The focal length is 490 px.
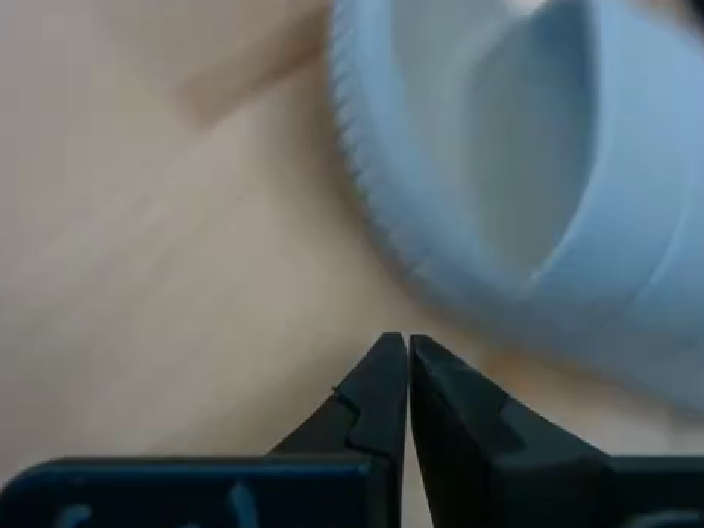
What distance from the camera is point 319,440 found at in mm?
61

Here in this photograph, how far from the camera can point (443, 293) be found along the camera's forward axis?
129 millimetres

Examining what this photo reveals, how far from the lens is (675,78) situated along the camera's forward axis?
0.406ft

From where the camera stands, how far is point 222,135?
0.374ft

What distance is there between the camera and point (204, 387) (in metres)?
0.10

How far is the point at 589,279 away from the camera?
0.376 feet

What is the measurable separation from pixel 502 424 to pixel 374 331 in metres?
0.06

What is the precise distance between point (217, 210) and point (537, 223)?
0.07 metres

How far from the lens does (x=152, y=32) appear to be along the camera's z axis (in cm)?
11.1

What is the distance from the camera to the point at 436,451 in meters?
0.08

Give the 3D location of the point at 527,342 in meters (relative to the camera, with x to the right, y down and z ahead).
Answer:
(0.049, 0.022, 0.137)

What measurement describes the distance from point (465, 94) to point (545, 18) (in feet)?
0.09

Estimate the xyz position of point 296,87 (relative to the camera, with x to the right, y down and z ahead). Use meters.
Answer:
(-0.015, -0.047, 0.132)

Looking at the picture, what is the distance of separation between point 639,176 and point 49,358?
127mm

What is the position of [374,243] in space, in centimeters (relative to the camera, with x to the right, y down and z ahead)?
(0.6, -0.5, 13.0)

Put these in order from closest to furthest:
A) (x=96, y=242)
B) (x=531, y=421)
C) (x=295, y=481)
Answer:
1. (x=295, y=481)
2. (x=531, y=421)
3. (x=96, y=242)

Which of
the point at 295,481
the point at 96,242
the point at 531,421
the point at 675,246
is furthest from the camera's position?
the point at 675,246

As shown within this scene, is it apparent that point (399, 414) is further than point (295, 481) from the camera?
Yes

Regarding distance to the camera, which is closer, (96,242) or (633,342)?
(96,242)

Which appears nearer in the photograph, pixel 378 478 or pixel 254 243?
pixel 378 478

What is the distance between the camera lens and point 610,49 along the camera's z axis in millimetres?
114

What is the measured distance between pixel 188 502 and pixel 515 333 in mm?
114
